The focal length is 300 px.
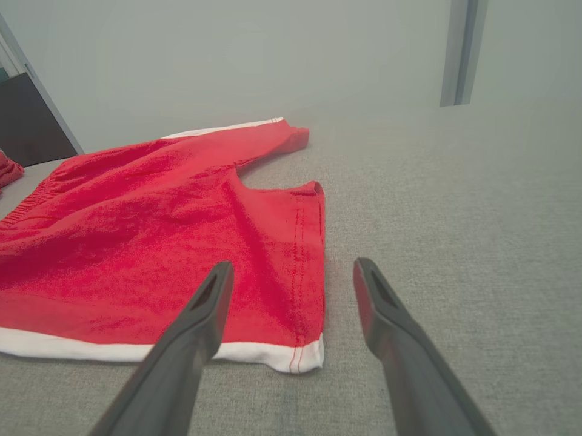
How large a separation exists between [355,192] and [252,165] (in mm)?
123

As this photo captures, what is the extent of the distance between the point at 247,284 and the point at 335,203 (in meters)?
0.096

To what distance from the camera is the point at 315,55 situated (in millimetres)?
643

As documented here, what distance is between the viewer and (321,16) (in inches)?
23.79

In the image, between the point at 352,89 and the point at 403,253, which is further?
the point at 352,89

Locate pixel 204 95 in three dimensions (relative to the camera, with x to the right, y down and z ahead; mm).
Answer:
(-203, -286, 717)

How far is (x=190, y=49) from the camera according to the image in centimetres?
66.5

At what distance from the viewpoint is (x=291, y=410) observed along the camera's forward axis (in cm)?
12.6

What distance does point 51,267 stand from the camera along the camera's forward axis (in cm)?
21.3

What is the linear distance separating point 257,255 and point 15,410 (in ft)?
0.525

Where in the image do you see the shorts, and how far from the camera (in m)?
(145, 241), 0.225 m

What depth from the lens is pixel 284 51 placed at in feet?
2.121

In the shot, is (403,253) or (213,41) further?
(213,41)

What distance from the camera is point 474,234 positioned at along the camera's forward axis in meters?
0.185

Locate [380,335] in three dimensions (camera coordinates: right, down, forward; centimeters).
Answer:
(2.5, 3.3, 8.0)

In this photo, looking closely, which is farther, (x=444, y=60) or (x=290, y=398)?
(x=444, y=60)

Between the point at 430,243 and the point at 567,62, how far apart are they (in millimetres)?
686

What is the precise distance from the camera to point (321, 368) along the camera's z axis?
0.137 m
